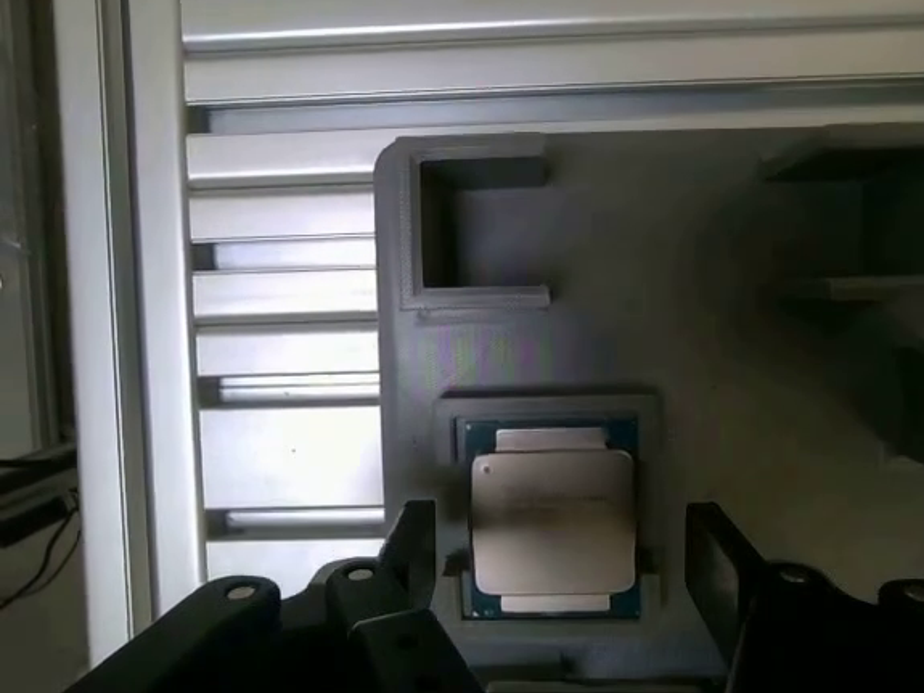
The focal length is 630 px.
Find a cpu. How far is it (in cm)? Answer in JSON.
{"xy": [550, 526], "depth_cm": 16.1}
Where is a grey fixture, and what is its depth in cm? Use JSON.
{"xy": [707, 360], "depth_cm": 17.3}
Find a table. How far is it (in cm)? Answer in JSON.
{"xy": [291, 87], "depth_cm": 18.0}
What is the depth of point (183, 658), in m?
0.08
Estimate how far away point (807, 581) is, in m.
0.10
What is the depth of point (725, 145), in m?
0.17
